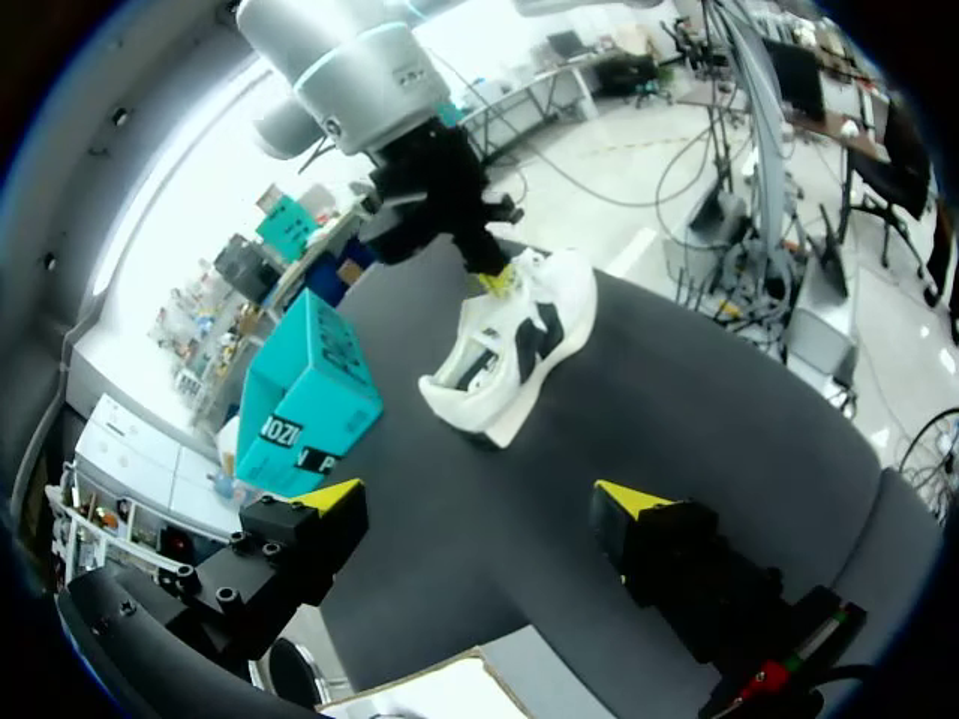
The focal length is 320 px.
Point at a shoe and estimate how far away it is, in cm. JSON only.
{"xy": [514, 336], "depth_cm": 33.4}
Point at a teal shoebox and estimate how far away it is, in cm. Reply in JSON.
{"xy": [310, 403], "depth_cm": 43.7}
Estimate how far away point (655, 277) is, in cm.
127.9
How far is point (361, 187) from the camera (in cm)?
228.6
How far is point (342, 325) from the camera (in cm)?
69.9
